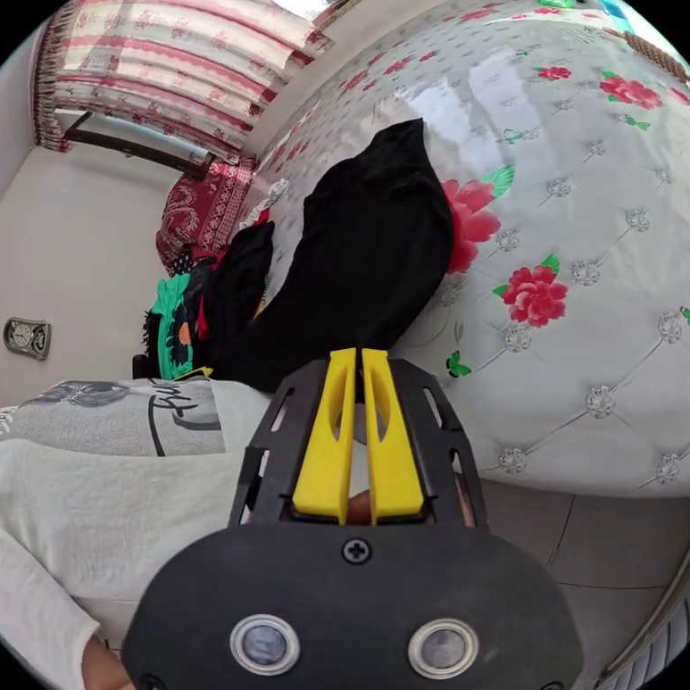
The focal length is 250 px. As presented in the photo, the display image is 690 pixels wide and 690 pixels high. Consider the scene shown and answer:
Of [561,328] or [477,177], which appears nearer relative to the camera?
[561,328]

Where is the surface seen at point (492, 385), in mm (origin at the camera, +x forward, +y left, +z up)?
(325, -216, -57)

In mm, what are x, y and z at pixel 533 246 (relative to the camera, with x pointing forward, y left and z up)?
(312, -296, 158)

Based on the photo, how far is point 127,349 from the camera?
7.153 ft

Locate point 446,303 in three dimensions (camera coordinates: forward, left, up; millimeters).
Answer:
(418, -180, 75)

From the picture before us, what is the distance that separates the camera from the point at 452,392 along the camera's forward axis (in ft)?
1.206

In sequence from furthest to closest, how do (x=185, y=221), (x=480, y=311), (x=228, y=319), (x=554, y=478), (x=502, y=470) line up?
(x=185, y=221) > (x=228, y=319) > (x=480, y=311) > (x=502, y=470) > (x=554, y=478)

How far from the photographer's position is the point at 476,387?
0.342 metres

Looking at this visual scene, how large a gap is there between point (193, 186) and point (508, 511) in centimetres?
311.8

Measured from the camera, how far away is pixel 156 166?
206.4 centimetres

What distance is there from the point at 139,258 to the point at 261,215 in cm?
206.1

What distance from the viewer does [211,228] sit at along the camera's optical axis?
2127mm

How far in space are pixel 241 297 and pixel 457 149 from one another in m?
0.920

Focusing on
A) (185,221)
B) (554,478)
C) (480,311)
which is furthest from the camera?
(185,221)

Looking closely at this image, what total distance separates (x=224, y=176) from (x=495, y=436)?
3.079 meters

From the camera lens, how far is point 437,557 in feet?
0.135

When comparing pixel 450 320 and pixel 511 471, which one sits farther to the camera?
pixel 450 320

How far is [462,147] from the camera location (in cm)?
44.8

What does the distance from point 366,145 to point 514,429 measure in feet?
3.268

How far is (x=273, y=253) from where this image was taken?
110.6cm

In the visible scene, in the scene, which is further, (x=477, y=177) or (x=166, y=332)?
(x=166, y=332)

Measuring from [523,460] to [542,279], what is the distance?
26.2cm

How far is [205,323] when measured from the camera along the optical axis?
1093mm
